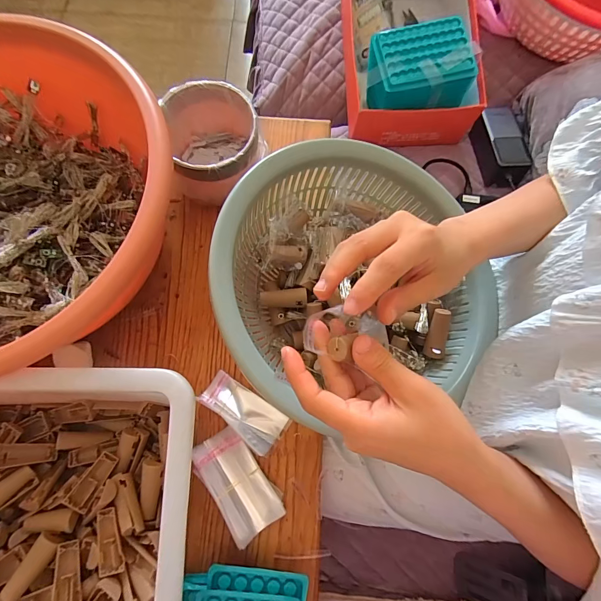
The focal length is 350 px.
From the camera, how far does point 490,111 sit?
0.563 metres

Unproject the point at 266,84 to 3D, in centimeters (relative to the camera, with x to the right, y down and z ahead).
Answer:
(-6.5, -40.7, 65.9)

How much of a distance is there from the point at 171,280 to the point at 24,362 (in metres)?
0.186

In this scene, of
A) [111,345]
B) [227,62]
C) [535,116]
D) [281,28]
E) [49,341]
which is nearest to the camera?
[49,341]

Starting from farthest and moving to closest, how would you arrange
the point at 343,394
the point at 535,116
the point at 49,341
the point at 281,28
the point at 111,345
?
1. the point at 281,28
2. the point at 535,116
3. the point at 111,345
4. the point at 49,341
5. the point at 343,394

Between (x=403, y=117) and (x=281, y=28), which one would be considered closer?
(x=403, y=117)

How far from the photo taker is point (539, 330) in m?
0.249

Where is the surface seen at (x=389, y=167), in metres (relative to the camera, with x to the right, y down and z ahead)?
(0.094, -0.141, 0.370)

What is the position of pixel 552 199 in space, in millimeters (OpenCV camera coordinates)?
(215, -86, 298)

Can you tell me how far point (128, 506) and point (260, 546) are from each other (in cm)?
14.3

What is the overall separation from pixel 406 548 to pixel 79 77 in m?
0.674

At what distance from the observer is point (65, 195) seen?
409 mm

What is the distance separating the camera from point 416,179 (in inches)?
14.80

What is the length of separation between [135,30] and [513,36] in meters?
1.252

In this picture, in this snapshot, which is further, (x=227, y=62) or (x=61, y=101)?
(x=227, y=62)

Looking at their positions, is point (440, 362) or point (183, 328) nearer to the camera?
point (440, 362)

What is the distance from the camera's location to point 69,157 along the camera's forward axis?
40.6 centimetres

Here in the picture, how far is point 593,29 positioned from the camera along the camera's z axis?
1.676 ft

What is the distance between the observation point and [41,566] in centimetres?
28.6

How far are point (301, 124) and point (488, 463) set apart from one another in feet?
1.496

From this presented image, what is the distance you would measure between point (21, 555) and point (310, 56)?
784 mm

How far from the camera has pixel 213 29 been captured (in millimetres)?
1201

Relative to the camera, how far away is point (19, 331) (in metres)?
0.356
